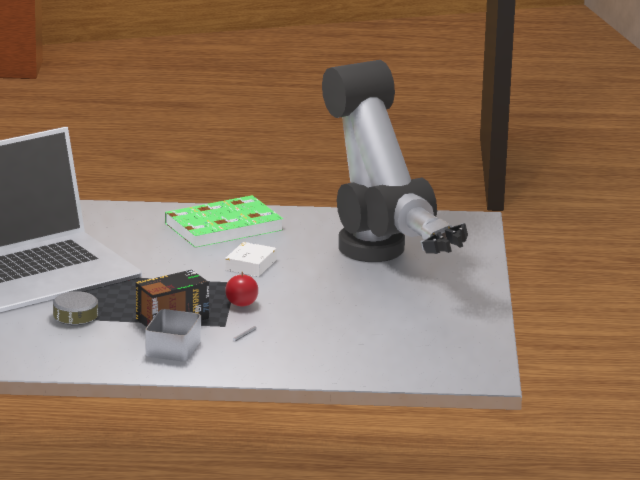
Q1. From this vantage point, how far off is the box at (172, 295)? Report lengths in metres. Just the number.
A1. 4.79

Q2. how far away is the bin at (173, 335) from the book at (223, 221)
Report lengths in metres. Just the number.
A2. 0.60

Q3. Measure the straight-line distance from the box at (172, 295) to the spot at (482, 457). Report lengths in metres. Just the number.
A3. 1.25

